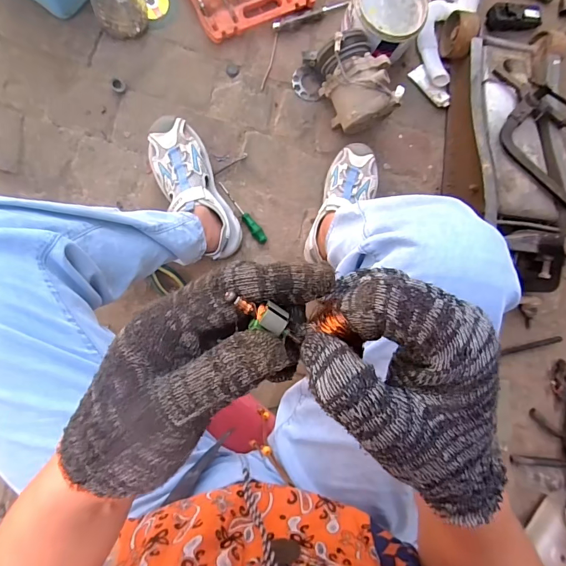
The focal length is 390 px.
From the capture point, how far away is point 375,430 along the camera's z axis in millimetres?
161

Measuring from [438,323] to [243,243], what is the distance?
670mm

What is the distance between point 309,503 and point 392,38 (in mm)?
823

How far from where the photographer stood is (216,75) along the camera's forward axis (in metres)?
0.794

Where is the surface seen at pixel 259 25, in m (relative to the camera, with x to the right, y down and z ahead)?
(-0.048, -0.530, 0.796)

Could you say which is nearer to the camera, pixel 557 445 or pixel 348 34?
pixel 348 34

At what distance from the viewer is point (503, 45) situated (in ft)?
2.867

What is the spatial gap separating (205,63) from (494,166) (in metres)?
0.615

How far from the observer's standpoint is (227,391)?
0.167 m

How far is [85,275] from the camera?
1.372 ft

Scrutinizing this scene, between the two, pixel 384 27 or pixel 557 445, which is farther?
pixel 557 445

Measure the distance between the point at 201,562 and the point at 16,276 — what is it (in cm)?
28.5

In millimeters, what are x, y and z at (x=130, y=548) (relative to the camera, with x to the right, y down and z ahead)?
(-126, 219, 319)

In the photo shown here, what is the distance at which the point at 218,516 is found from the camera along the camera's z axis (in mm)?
326

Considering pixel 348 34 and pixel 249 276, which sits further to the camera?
pixel 348 34

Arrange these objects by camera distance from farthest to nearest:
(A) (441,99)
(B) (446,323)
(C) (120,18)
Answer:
(A) (441,99), (C) (120,18), (B) (446,323)

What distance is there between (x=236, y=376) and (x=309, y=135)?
755mm

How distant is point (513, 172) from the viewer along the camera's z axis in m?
0.769

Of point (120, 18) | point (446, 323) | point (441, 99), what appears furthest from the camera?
point (441, 99)

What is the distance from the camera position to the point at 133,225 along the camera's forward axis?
1.662ft

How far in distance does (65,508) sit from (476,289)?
1.001ft

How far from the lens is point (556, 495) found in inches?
32.54

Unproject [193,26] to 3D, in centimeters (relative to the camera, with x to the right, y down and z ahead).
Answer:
(-18.2, -52.3, 79.2)
